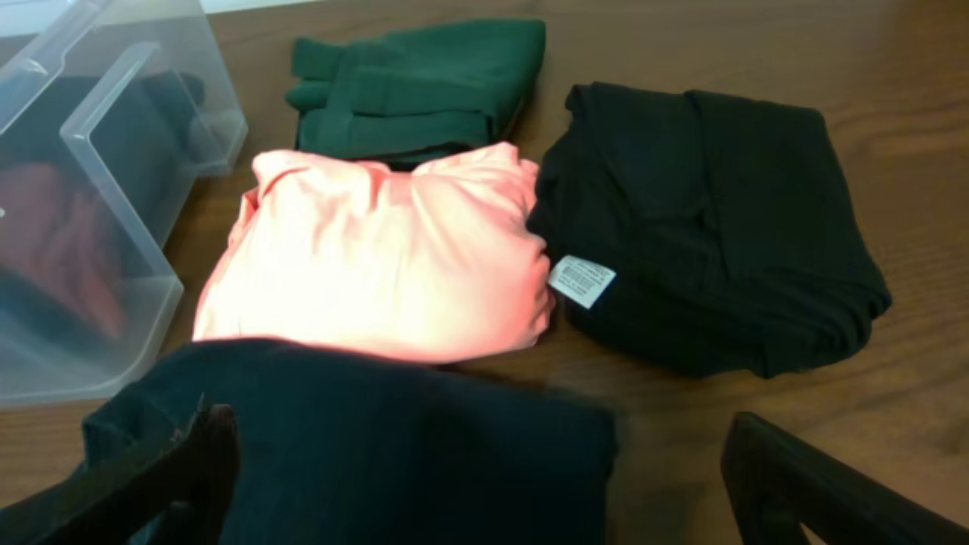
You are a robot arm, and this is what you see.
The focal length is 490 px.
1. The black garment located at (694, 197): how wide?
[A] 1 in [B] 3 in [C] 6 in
[C] 6 in
